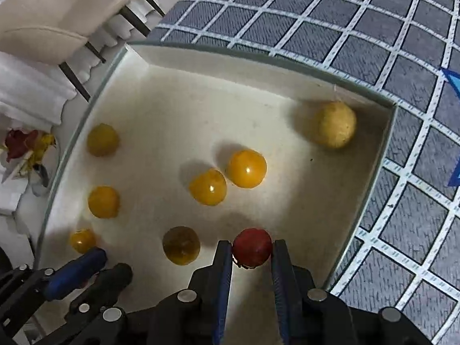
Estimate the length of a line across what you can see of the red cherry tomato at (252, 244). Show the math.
Real size ≈ 2.0 cm
Opposite edges: (252, 228), (252, 267)
Apparent size = 267 - 228 = 39 px
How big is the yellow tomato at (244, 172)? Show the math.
Real size ≈ 2.1 cm
Opposite edges: (238, 186), (255, 151)
Apparent size = √((255 - 238)² + (186 - 151)²) = 39 px
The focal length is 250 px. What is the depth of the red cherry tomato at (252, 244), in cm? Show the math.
Distance from the camera = focal length × real size / apparent size = 250 × 2.0 / 39 = 12.8 cm
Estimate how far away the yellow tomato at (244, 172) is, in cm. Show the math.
Distance from the camera = focal length × real size / apparent size = 250 × 2.1 / 39 = 13.5 cm
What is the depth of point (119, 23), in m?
1.016
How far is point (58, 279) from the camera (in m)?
0.121
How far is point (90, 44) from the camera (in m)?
0.985
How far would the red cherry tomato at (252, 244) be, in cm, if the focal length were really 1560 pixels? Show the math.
Distance from the camera = focal length × real size / apparent size = 1560 × 2.0 / 39 = 80.0 cm
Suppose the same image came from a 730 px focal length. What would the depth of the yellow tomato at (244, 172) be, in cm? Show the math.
Distance from the camera = focal length × real size / apparent size = 730 × 2.1 / 39 = 39.3 cm
